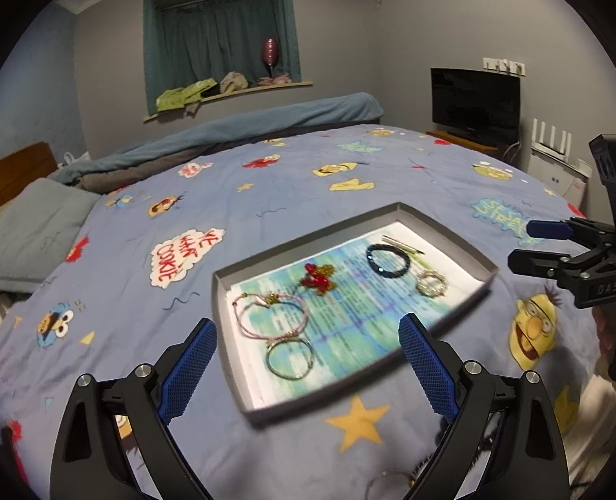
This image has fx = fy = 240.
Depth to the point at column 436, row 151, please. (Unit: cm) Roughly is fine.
About 69 cm

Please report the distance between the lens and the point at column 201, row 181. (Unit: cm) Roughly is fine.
About 69 cm

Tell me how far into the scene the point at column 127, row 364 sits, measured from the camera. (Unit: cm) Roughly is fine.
About 21 cm

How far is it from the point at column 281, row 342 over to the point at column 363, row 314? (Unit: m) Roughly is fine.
About 0.09 m

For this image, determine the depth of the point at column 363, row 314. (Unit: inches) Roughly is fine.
About 10 in

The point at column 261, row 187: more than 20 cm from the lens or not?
Yep

